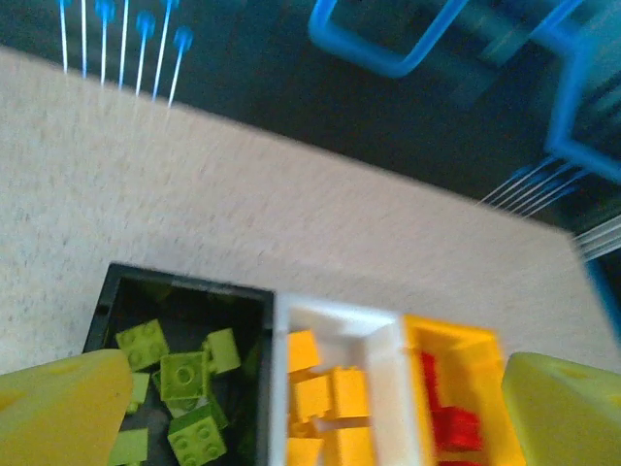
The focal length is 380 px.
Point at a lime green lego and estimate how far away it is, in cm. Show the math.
Location: (143, 344)
Edge pixels: (135, 326), (150, 364)
Size in the image = √((150 - 135)² + (364 - 326)²) = 41 px
Actual size ≈ 3.2 cm
Depth = focal length · actual size / size in the image = 380 · 3.2 / 41 = 29.7 cm
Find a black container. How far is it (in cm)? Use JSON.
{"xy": [192, 308], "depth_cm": 30.0}
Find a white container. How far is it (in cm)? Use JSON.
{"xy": [363, 337], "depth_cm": 36.5}
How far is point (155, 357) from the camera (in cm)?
29.0
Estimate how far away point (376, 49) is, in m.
0.406
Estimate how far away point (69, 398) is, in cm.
7.2
